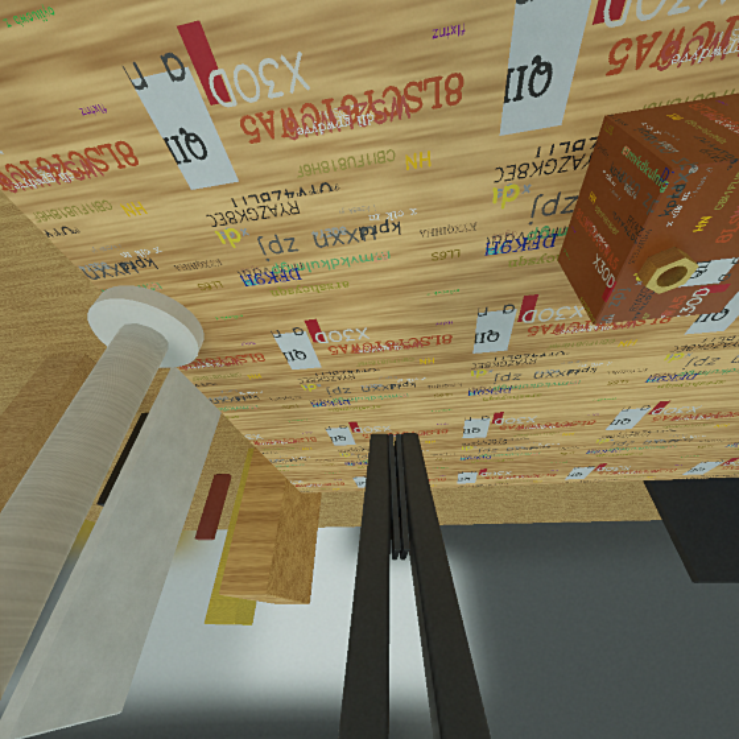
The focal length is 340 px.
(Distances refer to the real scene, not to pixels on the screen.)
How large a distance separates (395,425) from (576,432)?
0.257m

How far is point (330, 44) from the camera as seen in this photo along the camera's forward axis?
6.47 inches

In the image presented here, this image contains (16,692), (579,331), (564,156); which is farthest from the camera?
(16,692)

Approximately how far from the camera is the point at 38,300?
1400 mm

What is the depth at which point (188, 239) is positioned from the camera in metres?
0.249

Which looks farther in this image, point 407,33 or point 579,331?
point 579,331

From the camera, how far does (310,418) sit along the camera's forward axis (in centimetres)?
45.8

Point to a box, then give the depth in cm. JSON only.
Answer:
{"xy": [657, 209], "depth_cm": 15.5}

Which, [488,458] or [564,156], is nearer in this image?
[564,156]

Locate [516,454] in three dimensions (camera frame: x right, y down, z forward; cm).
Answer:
(23.6, 13.7, 53.8)

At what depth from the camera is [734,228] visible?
0.162m

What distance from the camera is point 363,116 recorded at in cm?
18.7

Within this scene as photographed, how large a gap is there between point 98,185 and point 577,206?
31.4cm

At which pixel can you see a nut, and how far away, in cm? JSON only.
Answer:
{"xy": [671, 276], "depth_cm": 17.8}

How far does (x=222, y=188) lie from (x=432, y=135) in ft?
0.446

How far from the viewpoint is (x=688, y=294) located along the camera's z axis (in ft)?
0.634

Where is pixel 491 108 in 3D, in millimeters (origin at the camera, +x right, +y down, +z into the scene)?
(67, -143, 184)

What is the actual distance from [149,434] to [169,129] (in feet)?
3.725

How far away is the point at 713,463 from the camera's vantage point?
0.554 metres
